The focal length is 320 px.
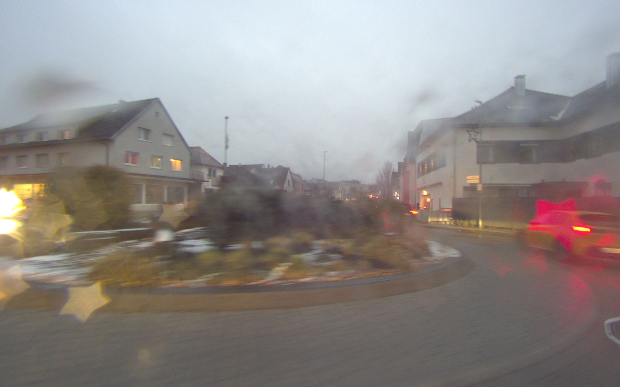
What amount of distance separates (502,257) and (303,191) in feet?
17.7

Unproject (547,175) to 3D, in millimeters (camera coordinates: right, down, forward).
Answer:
(17752, -1489, 23970)

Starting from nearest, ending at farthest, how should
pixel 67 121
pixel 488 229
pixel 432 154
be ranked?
1. pixel 488 229
2. pixel 432 154
3. pixel 67 121

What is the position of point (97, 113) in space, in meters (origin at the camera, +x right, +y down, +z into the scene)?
(-24.39, -9.01, 36.12)

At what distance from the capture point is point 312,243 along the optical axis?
6845mm

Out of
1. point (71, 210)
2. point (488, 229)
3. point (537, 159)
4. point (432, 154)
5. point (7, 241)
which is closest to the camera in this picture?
point (7, 241)

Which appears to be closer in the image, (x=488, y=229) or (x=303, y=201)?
(x=303, y=201)

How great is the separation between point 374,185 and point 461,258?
38593 millimetres

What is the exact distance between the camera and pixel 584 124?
21062 millimetres

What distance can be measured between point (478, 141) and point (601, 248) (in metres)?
18.2

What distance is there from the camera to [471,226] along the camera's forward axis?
64.7 ft

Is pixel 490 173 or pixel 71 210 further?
pixel 490 173

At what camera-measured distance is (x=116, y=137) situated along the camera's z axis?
32.3m

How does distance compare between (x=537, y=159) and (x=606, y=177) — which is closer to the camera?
(x=606, y=177)

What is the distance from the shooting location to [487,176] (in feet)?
80.6

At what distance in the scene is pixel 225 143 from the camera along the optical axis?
27491 millimetres

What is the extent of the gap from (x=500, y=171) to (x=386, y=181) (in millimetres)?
20844

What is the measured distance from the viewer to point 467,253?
27.7ft

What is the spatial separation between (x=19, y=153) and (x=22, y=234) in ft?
144

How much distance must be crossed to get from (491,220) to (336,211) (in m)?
16.1

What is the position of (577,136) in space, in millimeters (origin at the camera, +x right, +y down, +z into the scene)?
(18165, -3933, 21773)

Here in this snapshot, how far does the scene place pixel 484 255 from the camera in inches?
332

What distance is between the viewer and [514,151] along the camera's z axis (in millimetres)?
24236
